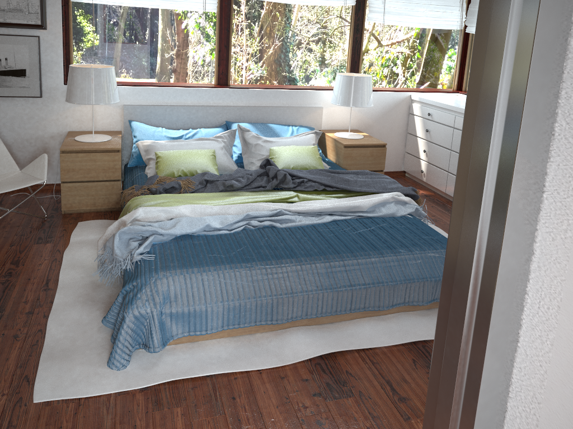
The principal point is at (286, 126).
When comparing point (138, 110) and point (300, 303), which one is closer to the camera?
point (300, 303)

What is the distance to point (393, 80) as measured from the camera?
520 cm

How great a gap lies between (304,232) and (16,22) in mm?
2844

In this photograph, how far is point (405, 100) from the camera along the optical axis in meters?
5.13

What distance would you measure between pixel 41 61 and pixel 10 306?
7.15 ft

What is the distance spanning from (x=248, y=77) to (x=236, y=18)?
566 millimetres

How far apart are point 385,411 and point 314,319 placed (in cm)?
59

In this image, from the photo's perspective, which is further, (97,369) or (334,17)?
(334,17)

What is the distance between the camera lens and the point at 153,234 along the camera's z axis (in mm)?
2607

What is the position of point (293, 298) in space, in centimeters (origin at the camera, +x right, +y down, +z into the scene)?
(3, 84, 238)

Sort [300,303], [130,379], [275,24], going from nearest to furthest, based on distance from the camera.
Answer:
[130,379], [300,303], [275,24]

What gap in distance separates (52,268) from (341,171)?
2.03 meters

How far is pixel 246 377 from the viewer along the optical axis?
2.09 metres

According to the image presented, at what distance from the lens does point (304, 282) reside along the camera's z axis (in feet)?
8.02

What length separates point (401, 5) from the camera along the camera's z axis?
5024 mm

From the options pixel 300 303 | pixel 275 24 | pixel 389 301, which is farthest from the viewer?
pixel 275 24

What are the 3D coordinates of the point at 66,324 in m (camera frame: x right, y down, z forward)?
(-1.05, 0.95, 2.34)

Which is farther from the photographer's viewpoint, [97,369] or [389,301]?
[389,301]

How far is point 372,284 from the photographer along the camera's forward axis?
2513mm

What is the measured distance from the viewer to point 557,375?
0.55 meters

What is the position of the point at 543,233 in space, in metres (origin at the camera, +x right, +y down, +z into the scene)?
(0.30, 0.12, 0.57)

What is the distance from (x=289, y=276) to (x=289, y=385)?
52 cm

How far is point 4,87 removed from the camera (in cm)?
393
